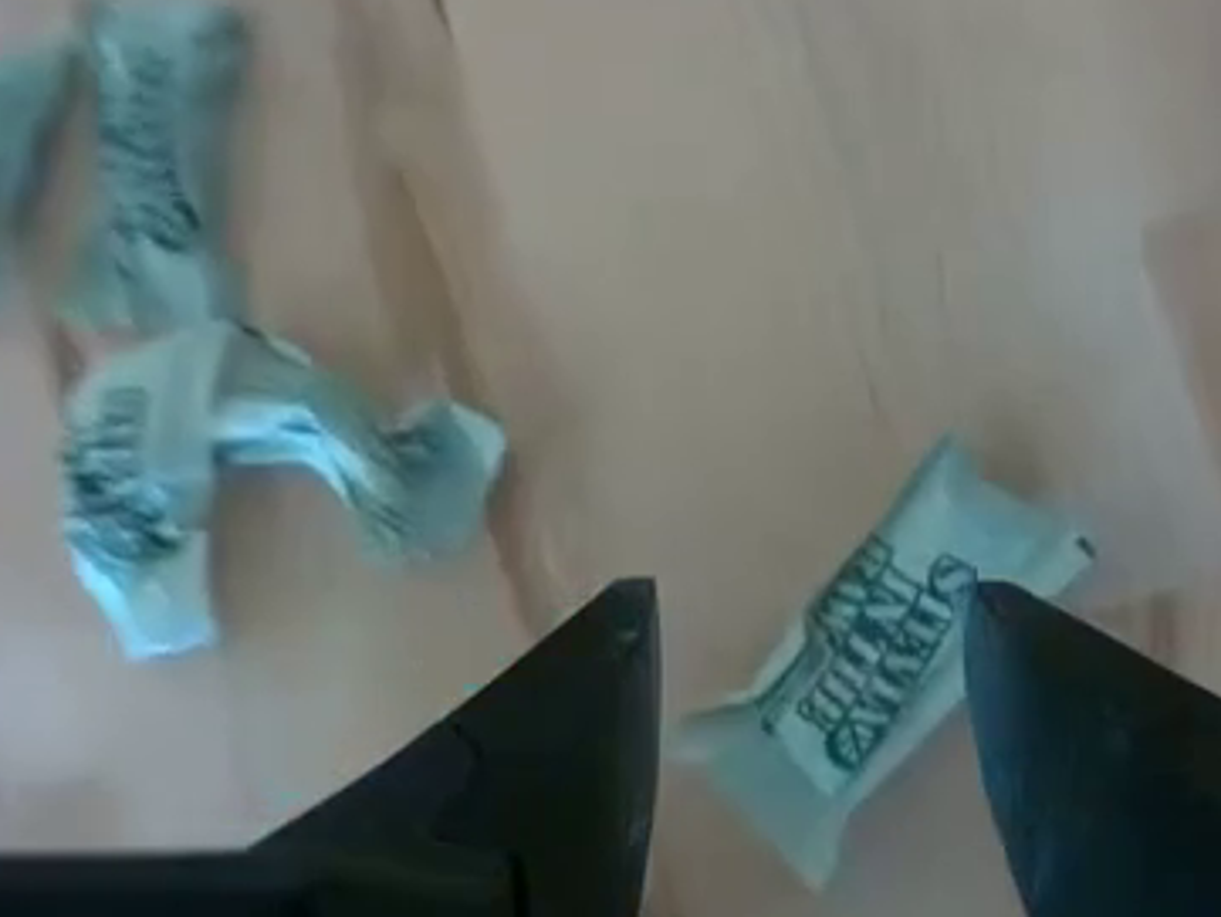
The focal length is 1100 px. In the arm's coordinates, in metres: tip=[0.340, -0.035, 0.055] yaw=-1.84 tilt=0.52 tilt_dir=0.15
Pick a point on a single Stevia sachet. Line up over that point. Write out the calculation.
Single Stevia sachet: pixel (877, 661)
Going straight down, the gripper lands at: (863, 610)
Offset right in the image ≈ 0.002 m
Offset up in the image ≈ -0.008 m
Image right, in the arm's axes = (cos(yaw), sin(yaw)) = (cos(-1.84), sin(-1.84)) = (-0.266, -0.964)
Image up, in the arm's axes = (-sin(yaw), cos(yaw)) = (0.964, -0.266)
Move = offset right × image right + offset up × image up = 0.002 × (-0.266, -0.964) + (-0.008) × (0.964, -0.266) = (-0.008, 0.000) m
Goal = tip + move = (0.340, -0.035) + (-0.008, 0.000) = (0.332, -0.035) m
Length of the move = √((-0.008)² + 0.000²) = 0.008 m
Lined up before moving (within 0.02 m)? 0.008 < 0.02, so yes
